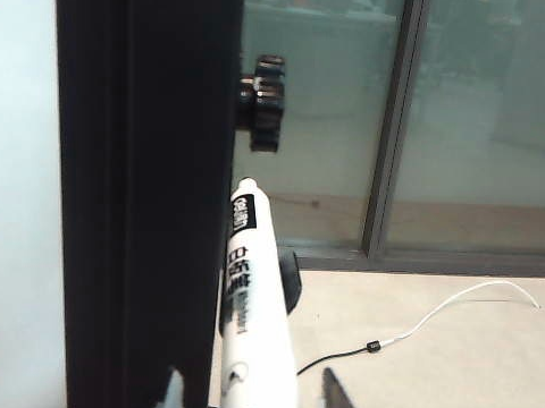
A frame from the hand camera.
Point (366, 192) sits 1.55 m from the camera.
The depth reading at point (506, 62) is 1.40 m.
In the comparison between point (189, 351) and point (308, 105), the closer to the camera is point (189, 351).
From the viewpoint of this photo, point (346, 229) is 1.62 m away.
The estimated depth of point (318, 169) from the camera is 1.51 m.
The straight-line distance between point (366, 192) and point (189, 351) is 1.47 m.
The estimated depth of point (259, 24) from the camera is 1.30 m.
